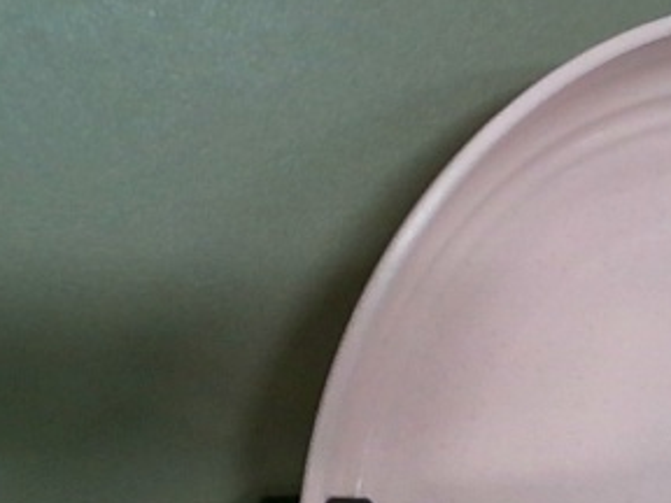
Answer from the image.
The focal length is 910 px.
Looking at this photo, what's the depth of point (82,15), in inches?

5.9 inches

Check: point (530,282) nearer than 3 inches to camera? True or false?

false

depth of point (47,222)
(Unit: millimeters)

152 millimeters

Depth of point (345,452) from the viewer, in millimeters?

158 millimeters

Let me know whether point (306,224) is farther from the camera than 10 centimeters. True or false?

true

